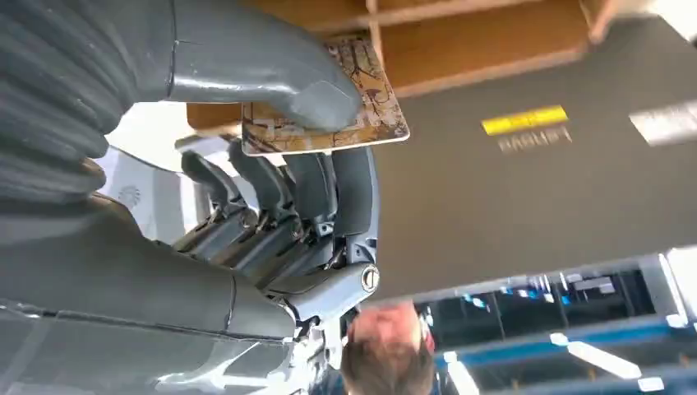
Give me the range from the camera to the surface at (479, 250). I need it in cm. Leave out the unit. 27.4
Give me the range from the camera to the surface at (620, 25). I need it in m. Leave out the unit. 0.366
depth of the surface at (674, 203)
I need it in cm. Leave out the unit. 26.5
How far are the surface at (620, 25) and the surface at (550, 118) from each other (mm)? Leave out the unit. 151
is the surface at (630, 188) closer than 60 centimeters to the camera yes
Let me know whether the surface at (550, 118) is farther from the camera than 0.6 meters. no
